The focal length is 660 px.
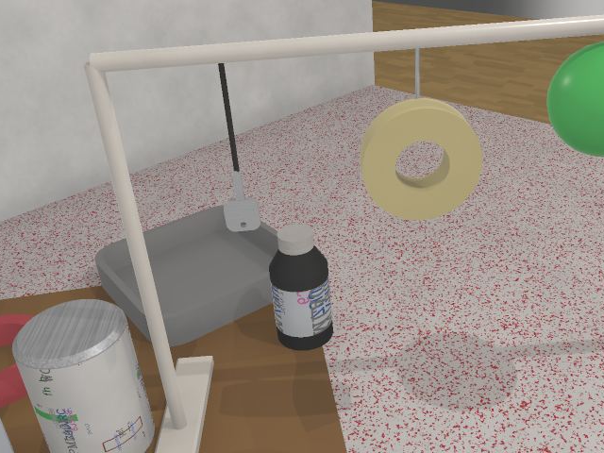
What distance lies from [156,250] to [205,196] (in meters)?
0.153

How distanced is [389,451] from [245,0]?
0.760 m

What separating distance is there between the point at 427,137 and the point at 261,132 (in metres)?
0.728

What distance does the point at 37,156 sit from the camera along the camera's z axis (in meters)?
0.876

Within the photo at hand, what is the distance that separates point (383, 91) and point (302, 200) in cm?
46.1

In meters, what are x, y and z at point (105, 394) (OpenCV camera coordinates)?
(-0.131, 0.111, 0.446)

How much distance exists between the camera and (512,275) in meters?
0.655

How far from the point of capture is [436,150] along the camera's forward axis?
0.953 metres

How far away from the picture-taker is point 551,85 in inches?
14.98

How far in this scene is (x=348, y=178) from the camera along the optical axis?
892mm

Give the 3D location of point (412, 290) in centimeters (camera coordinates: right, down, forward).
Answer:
(11.0, 6.3, 64.8)

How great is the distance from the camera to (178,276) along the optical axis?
2.308ft

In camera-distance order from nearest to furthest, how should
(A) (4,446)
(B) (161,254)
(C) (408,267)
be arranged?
1. (A) (4,446)
2. (C) (408,267)
3. (B) (161,254)

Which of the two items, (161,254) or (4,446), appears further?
(161,254)

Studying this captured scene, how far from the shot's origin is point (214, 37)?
3.280 ft

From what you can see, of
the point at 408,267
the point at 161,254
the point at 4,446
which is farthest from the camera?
the point at 161,254

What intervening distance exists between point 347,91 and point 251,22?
261 mm

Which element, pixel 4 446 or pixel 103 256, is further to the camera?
pixel 103 256

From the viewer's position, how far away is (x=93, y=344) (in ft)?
1.424

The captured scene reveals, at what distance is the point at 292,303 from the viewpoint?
0.557 meters

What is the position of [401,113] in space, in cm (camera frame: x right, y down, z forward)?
(5.5, -6.3, 36.4)

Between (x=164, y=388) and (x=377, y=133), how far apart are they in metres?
0.244
